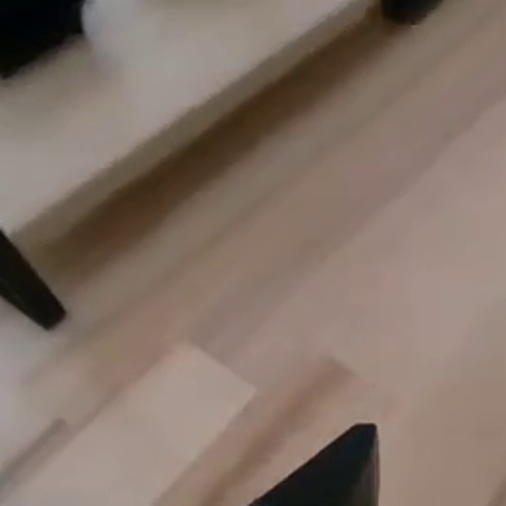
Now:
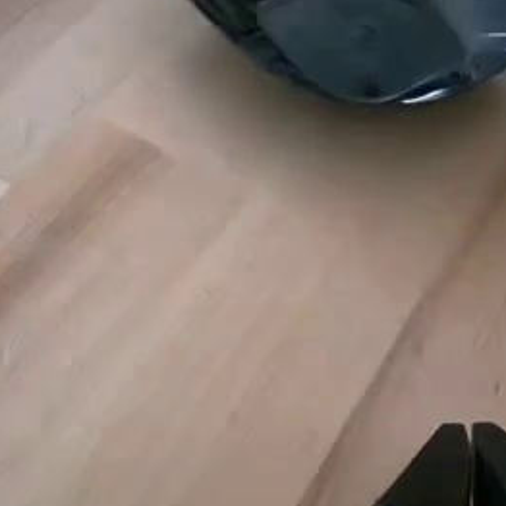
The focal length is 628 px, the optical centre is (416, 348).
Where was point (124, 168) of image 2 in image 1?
[327, 381]
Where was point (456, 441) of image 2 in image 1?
on the gripper
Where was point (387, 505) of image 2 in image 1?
on the gripper
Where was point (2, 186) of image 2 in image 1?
[254, 390]
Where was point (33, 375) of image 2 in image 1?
out of view
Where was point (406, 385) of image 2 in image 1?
out of view
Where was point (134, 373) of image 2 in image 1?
out of view
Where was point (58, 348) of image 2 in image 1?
hidden
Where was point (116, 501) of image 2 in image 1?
out of view
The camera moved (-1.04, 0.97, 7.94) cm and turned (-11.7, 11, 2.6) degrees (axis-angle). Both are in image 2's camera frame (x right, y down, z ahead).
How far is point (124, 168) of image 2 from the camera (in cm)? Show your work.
Same point in image 1: (327, 381)
Lens distortion: small
With the camera's turn undone = (327, 381) rotated by (11.7, -11, -2.6) degrees = (196, 257)
Disparity in y = 257 - 168 = 89 px
Pixels from centre = 257 - 348 = -91 px
Depth = (focal length × move down - pixels from centre × move ahead) / disparity = (628 × 0.97 - (-91) × 7.94) / 89 = (609.16 - (-722.54)) / 89 = 1331.7 / 89 = 15.0 cm
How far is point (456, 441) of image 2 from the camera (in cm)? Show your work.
Same point in image 1: it moves with the camera, so can't triangulate
Depth by eye ≈ 9.6 cm
